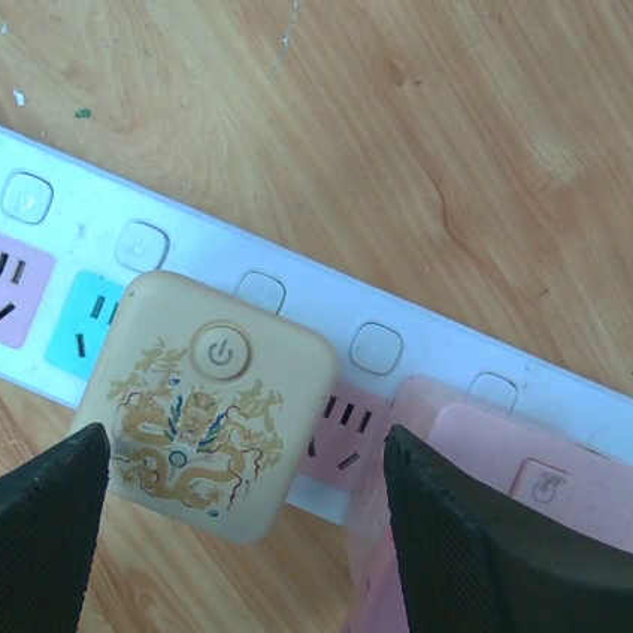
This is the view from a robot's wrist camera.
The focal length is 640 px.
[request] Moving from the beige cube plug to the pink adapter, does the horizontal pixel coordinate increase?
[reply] yes
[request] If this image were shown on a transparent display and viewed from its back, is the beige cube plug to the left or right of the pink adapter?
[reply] right
